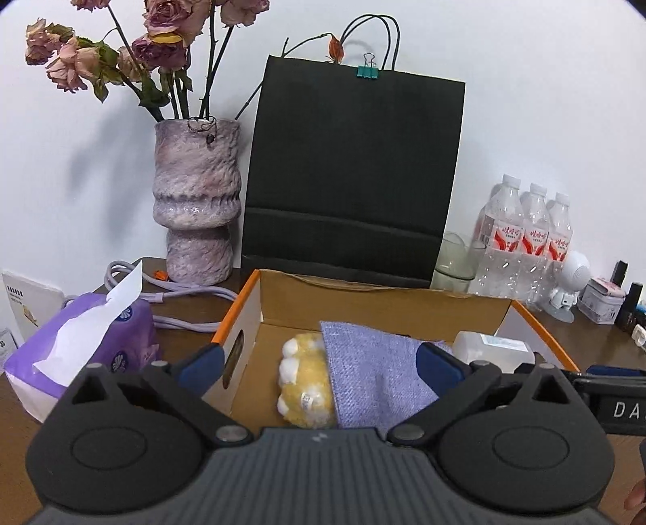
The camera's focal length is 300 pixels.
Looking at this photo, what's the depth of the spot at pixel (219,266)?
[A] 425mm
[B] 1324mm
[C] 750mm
[A]

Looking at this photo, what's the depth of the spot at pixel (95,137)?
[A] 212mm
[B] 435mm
[B]

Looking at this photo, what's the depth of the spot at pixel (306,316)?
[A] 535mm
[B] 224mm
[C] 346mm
[C]

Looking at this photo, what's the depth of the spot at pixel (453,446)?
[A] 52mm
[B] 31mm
[A]

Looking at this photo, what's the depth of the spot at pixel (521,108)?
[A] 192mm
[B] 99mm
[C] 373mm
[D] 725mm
[C]

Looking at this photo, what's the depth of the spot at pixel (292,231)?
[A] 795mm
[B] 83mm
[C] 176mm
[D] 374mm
[D]

